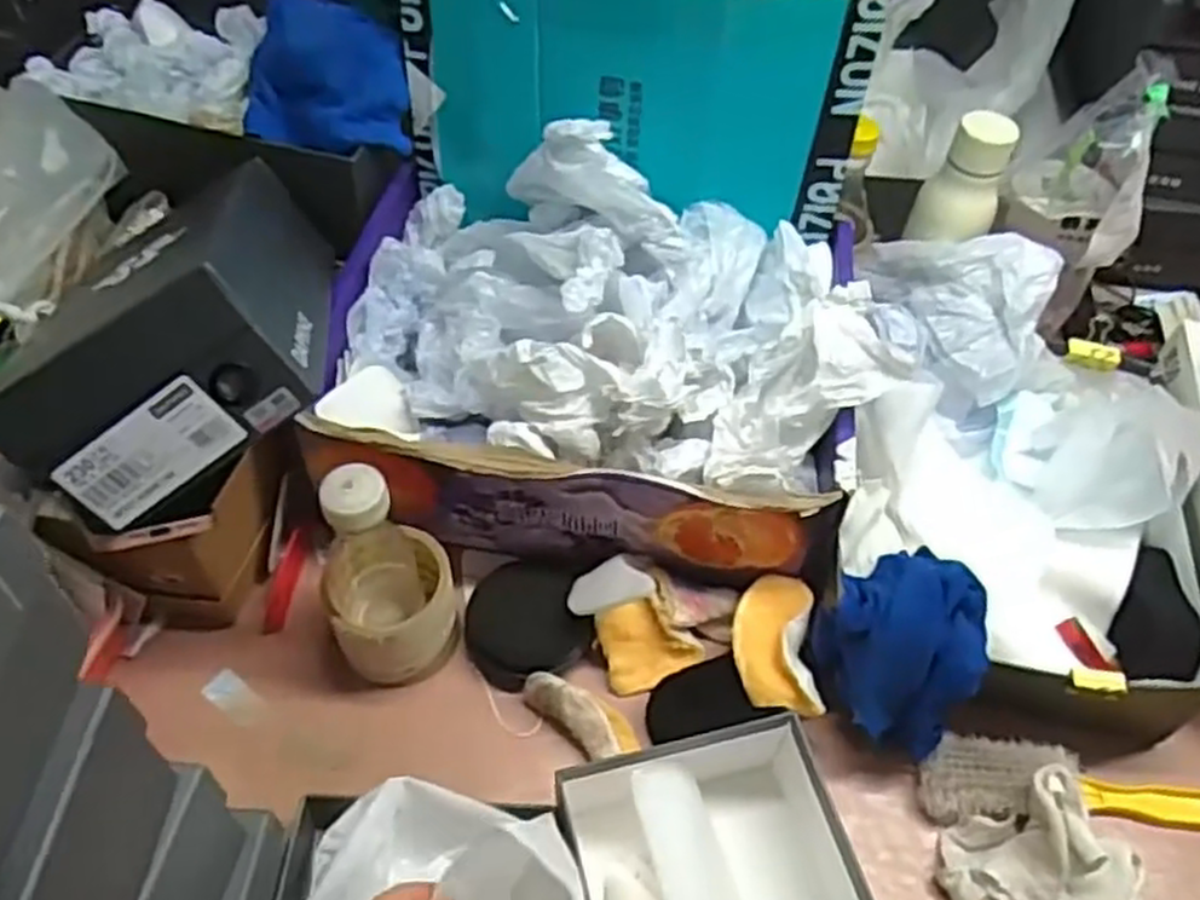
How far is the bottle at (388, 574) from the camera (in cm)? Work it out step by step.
Edge pixels: (356, 463), (412, 682)
True span ~ 15.2 cm
Span in pixels = sqrt((412 - 356)**2 + (682 - 463)**2) = 226 px
Focal length ~ 940 px
Distance from the camera = focal length * true span / span in pixels = 940 * 15.2 / 226 = 63.2 cm
